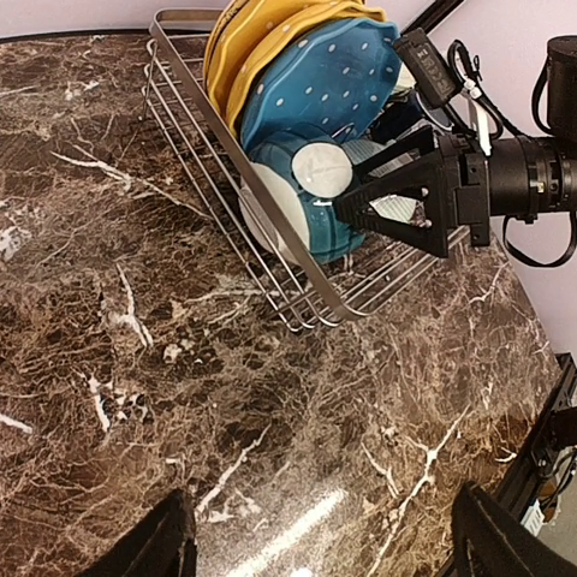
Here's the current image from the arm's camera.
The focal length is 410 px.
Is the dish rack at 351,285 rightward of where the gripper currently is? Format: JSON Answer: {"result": true}
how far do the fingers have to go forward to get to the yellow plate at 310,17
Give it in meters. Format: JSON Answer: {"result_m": 0.265}
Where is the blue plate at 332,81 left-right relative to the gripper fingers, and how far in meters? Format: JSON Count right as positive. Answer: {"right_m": 0.010}
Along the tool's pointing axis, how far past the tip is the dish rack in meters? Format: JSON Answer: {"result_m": 0.341}
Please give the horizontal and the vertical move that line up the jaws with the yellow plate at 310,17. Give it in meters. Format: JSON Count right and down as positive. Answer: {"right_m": -0.008, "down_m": -0.168}
